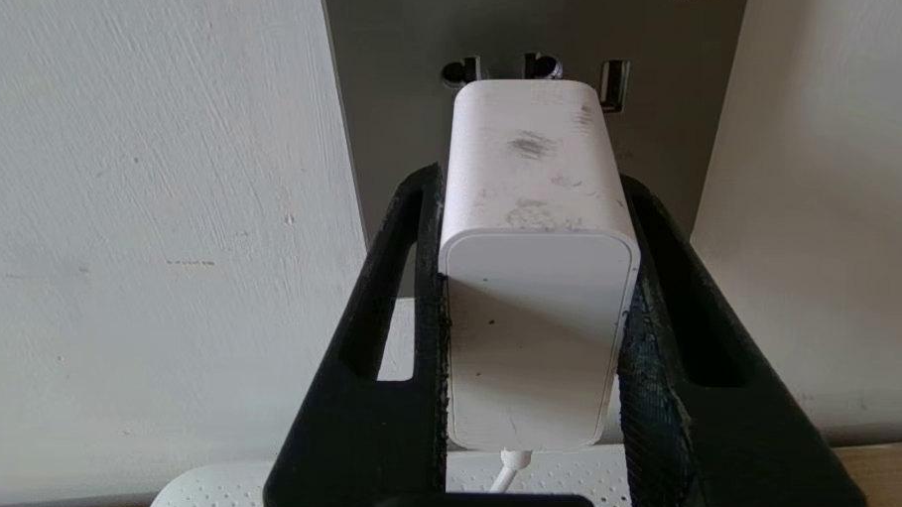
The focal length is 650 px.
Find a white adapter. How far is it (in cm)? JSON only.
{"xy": [537, 248], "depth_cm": 9.5}
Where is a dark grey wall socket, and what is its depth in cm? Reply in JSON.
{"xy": [387, 51], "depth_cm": 13.1}
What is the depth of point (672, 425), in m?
0.078
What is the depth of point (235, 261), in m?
0.176
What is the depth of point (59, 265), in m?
0.173
